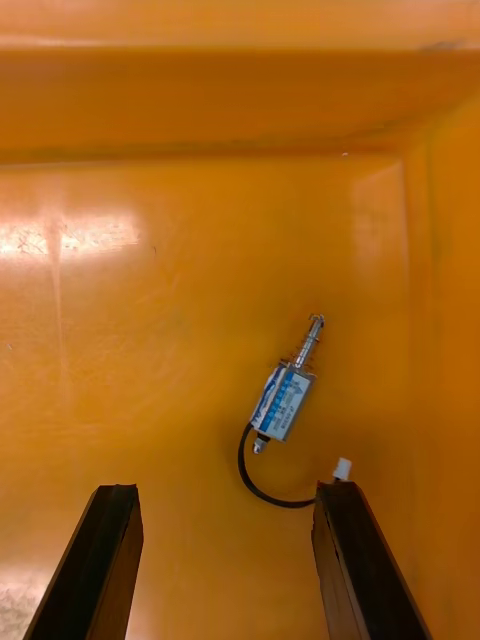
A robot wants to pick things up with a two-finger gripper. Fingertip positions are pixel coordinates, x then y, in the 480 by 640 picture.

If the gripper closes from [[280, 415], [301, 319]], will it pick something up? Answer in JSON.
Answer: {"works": false, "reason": "too_narrow"}

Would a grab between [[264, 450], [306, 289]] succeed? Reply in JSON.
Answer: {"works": true}

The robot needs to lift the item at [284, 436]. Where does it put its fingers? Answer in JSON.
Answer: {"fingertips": [[252, 350], [327, 388]]}

